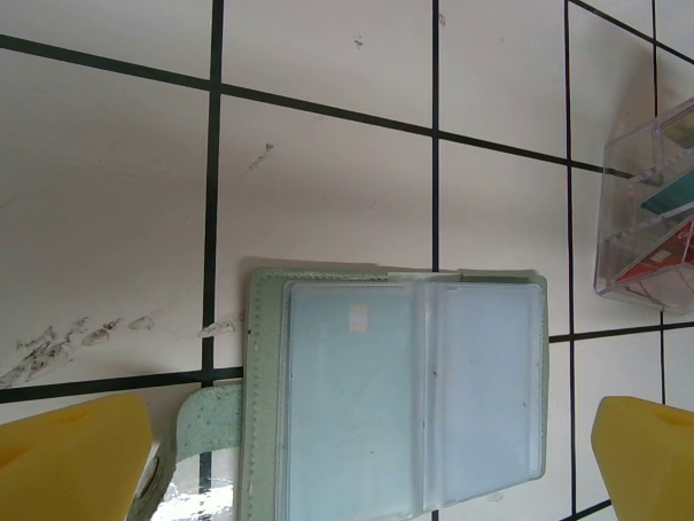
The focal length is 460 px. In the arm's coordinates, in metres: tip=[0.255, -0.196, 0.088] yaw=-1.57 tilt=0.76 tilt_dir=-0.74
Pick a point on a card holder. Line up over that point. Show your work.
Card holder: pixel (396, 404)
Spot straight below the gripper: (250, 363)
Offset right in the picture: about 0.062 m
Offset up in the picture: about -0.022 m
Picture right, in the arm's axes = (cos(yaw), sin(yaw)) = (cos(-1.57), sin(-1.57)) = (0.001, -1.000)
Picture up, in the arm's axes = (-sin(yaw), cos(yaw)) = (1.000, 0.001)
Move = offset right * picture right + offset up * picture up = 0.062 * (0.001, -1.000) + (-0.022) * (1.000, 0.001) = (-0.022, -0.062) m
New position = tip + move = (0.255, -0.196) + (-0.022, -0.062) = (0.233, -0.258) m
Distance to move = sqrt((-0.022)^2 + (-0.062)^2) = 0.066 m
Lined up before the move (within 0.02 m)? 0.066 >= 0.02, so no
